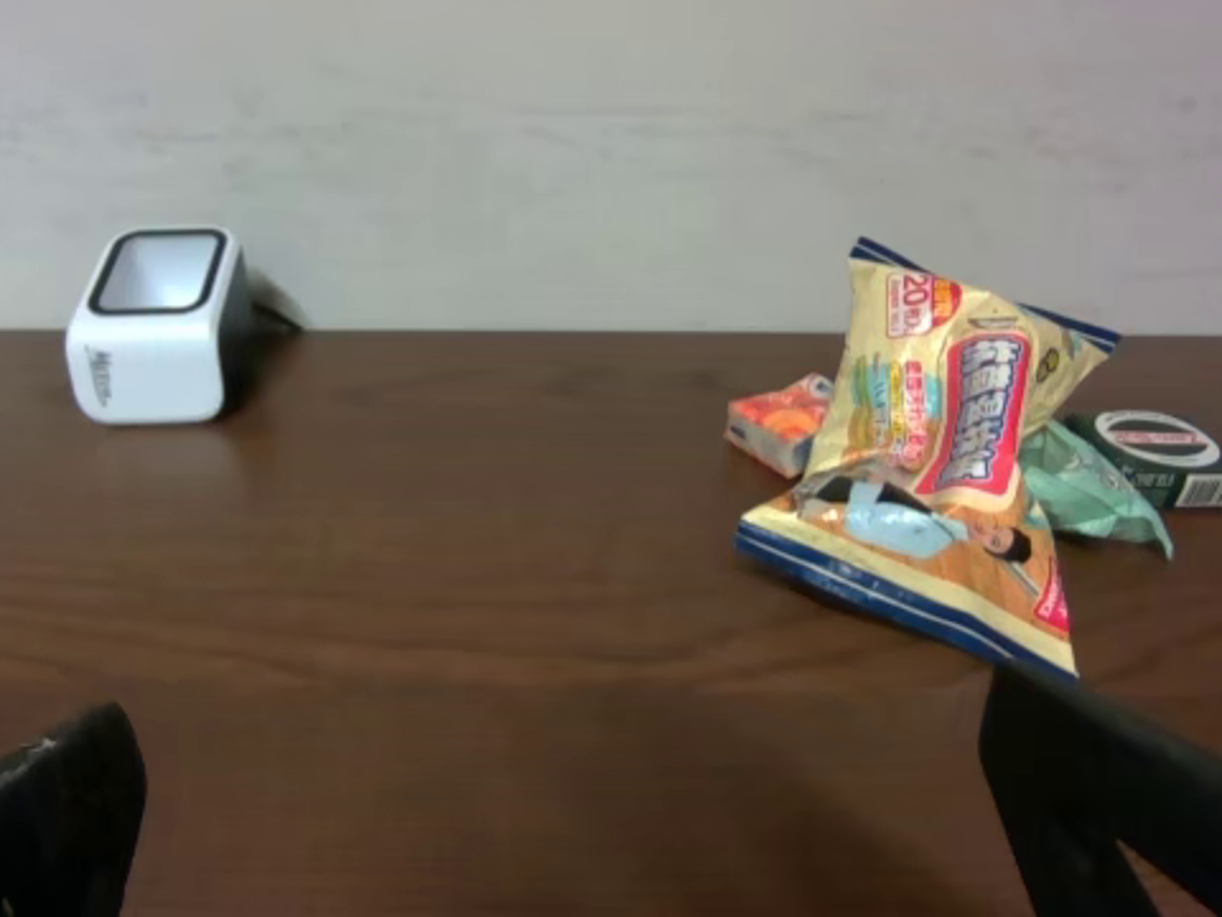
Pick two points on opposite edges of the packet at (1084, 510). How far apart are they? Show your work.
Physical span ≈ 3.9 cm
Endpoints: (1064, 530), (1122, 476)
Apparent span = sqrt((1122 - 1064)^2 + (530 - 476)^2) = 79 px
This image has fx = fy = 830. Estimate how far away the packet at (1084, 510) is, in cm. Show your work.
Depth = focal length * physical span / apparent span = 830 * 3.9 / 79 = 41.0 cm
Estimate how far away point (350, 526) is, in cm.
41.1
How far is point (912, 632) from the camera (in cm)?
34.6
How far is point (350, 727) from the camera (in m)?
0.305
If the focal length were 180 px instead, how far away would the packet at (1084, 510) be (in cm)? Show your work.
Depth = focal length * physical span / apparent span = 180 * 3.9 / 79 = 8.9 cm
